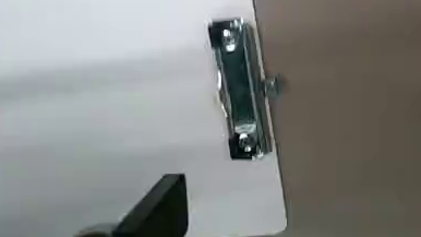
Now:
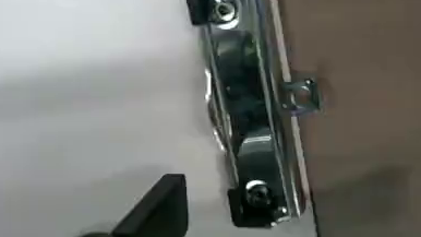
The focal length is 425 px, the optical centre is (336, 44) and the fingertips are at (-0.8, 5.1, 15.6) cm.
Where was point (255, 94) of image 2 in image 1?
[245, 86]
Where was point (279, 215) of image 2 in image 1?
[257, 154]
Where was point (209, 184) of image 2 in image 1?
[216, 134]
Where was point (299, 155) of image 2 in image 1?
[269, 122]
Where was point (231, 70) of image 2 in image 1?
[232, 74]
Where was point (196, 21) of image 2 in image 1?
[214, 45]
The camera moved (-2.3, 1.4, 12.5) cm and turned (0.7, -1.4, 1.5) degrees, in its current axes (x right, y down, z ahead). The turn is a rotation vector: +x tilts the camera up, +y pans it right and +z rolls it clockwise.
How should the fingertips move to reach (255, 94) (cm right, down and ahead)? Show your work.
Match in image 1: (245, 86)
Lens distortion: small
Without the rotation = (245, 86) rotated by (-0.7, 1.4, -1.5) degrees = (257, 93)
Shift in x = 257 - 255 = 2 px, too small to triangulate
Estimated depth: about 14.7 cm
Right of the camera = (x - centre x) * depth / focal length = (255 - 336) * 14.7 / 425 = -2.8 cm
Down from the camera = (y - centre y) * depth / focal length = (94 - 44) * 14.7 / 425 = 1.7 cm
Offset = (right, down, depth) - fingertips = (-2.8, 1.7, 14.7) - (-0.8, 5.1, 15.6) = (-2.0, -3.4, -0.9) cm
Between the fingers? no
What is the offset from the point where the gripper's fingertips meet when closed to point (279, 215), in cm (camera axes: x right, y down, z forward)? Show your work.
Match in image 1: (257, 154)
Lens distortion: small
Without the rotation = (257, 154) rotated by (-0.7, 1.4, -1.5) degrees = (270, 161)
Shift in y = 161 - 215 = -54 px
Pixels from centre = 161 - 44 = 117 px
Depth = (focal length * move down - pixels from centre * move ahead) / shift = (425 * 1.4 - 117 * 12.5) / (-54) = (595 - 1462.5) / (-54) = -867.5 / (-54) = 16.1 cm
Right of the camera = (x - centre x) * depth / focal length = (279 - 336) * 16.1 / 425 = -2.2 cm
Down from the camera = (y - centre y) * depth / focal length = (215 - 44) * 16.1 / 425 = 6.5 cm
Offset = (right, down, depth) - fingertips = (-2.2, 6.5, 16.1) - (-0.8, 5.1, 15.6) = (-1.4, 1.4, 0.5) cm
Between the fingers? maybe
